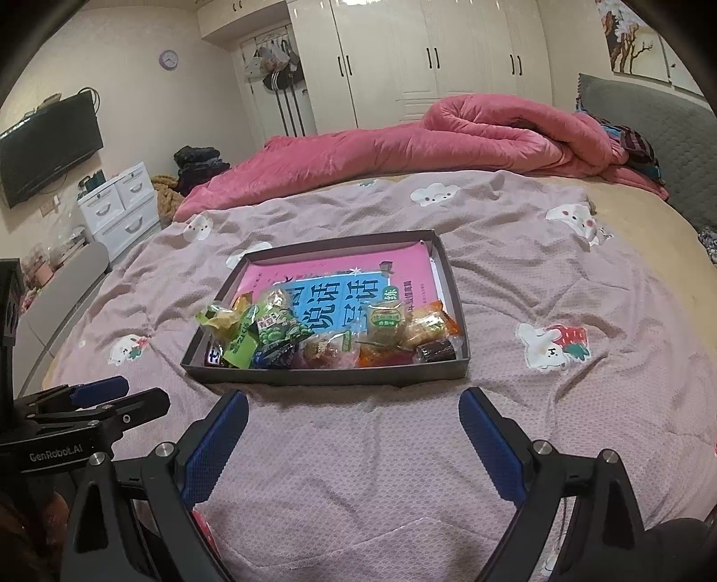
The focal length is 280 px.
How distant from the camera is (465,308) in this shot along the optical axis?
292 millimetres

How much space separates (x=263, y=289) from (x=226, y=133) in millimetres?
2980

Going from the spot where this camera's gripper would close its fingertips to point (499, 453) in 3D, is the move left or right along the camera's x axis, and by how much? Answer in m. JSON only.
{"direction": "right", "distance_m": 0.045}

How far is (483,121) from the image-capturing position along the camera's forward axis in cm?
71.0

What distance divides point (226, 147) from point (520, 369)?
3.20 m

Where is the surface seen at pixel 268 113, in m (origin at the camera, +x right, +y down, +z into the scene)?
(-1.058, -2.429, 2.570)

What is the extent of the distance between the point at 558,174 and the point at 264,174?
0.95 m

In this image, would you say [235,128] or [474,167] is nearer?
[474,167]

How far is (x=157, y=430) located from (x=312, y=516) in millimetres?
205

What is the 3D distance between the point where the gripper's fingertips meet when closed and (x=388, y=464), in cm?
10.1

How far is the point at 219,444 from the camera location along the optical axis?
8.1 centimetres

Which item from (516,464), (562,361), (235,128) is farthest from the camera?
(235,128)

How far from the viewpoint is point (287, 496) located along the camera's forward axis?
6.99 inches

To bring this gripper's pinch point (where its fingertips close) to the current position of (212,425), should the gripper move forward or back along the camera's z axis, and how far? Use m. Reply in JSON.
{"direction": "back", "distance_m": 0.048}

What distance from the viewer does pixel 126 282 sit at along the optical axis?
1.464 ft

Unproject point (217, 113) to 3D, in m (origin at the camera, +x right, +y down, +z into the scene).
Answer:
(-1.458, -2.105, 2.058)

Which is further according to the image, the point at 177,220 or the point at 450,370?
the point at 177,220

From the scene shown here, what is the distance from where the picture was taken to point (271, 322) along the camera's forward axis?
0.25m

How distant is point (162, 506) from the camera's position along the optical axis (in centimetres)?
4.2

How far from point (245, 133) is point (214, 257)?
3164 millimetres

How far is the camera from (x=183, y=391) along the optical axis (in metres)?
0.26

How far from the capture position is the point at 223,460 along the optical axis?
81 mm

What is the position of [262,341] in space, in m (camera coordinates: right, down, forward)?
(-0.083, 0.025, 0.235)

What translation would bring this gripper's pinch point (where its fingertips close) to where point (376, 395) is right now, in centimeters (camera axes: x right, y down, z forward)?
(1.7, 3.6, 10.6)

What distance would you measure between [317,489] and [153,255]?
63.1 cm

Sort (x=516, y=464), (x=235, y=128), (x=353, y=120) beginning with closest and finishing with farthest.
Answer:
(x=516, y=464) → (x=353, y=120) → (x=235, y=128)
